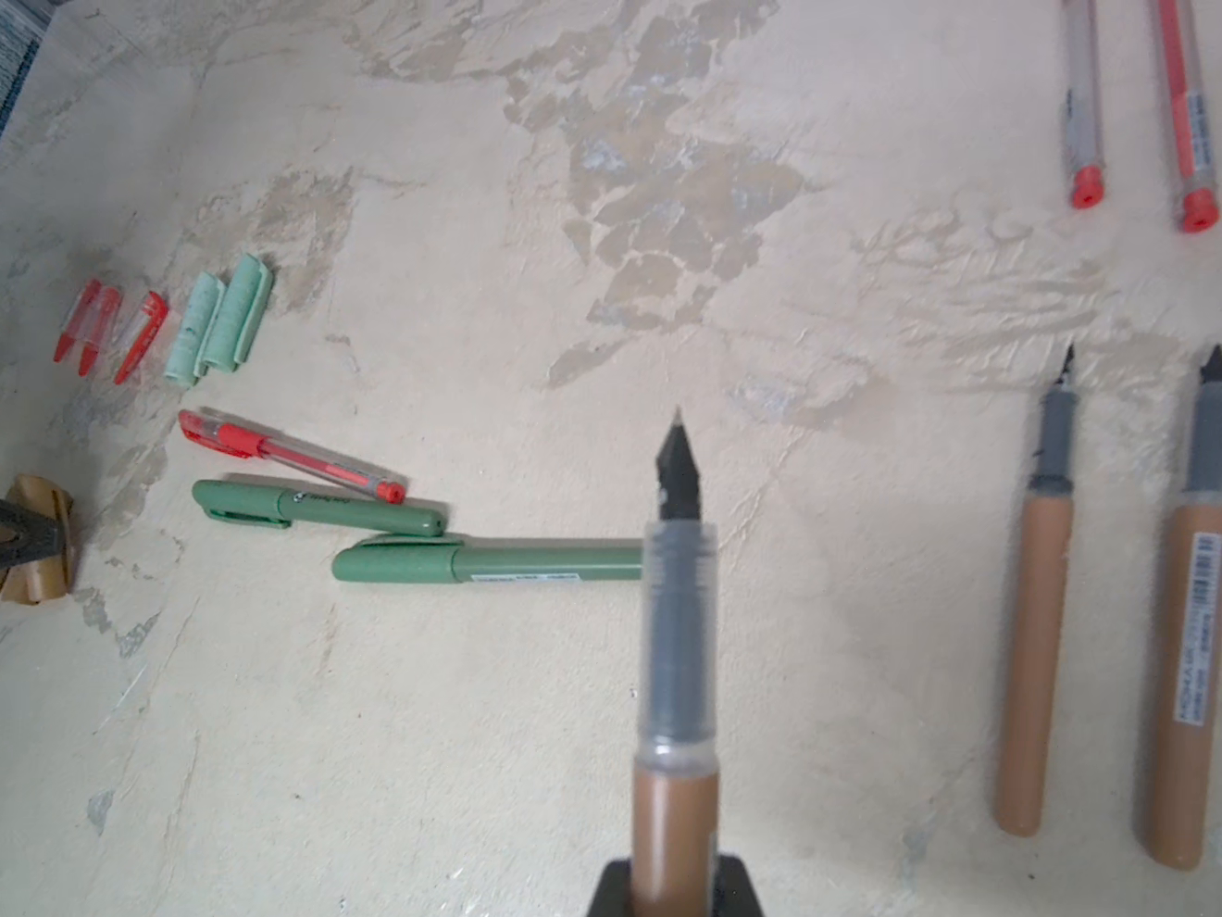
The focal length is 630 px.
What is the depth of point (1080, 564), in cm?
16.9
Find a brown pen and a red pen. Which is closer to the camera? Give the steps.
Brown pen: at (1203, 522), depth ≈ 15.2 cm
Red pen: at (209, 430), depth ≈ 29.9 cm
Comparison: 15.2 < 29.9
Closer to the camera: brown pen
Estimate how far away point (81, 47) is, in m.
0.48
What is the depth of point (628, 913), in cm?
8.1
